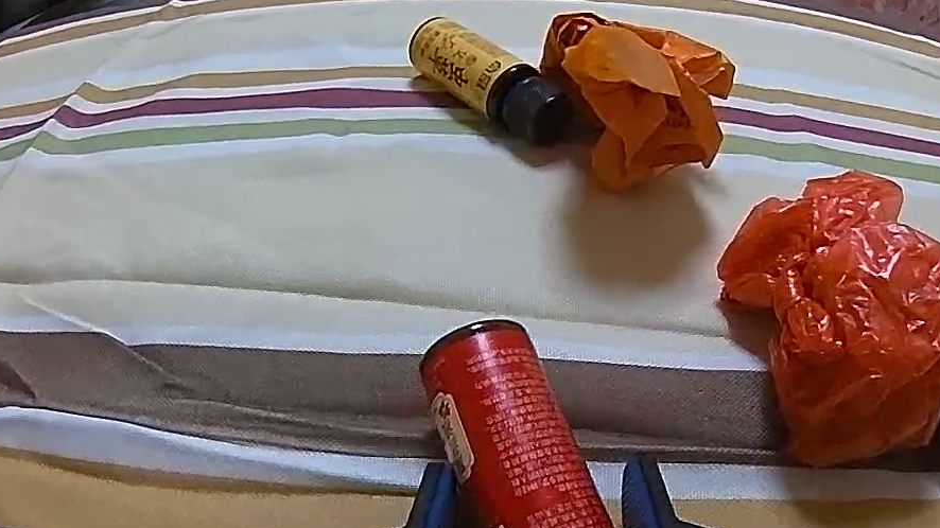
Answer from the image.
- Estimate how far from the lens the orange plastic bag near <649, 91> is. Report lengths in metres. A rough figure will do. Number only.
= 0.16
